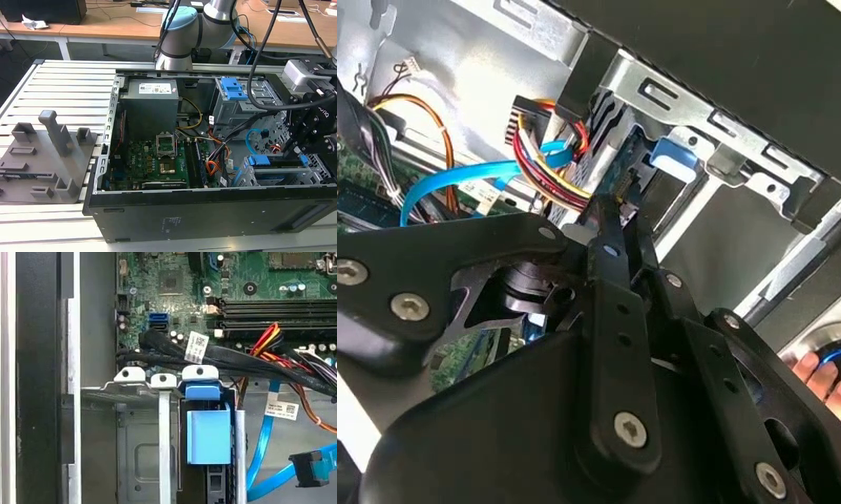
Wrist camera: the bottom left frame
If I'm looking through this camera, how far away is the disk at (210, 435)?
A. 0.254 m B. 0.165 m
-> B
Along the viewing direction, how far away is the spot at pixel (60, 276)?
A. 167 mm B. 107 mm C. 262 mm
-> A
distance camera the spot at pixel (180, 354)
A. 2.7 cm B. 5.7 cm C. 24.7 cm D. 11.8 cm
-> C
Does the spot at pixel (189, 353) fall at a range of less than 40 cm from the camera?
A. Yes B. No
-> A
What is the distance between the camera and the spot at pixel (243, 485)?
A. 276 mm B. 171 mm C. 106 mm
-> B
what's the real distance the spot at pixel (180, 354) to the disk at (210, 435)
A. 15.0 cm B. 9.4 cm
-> B
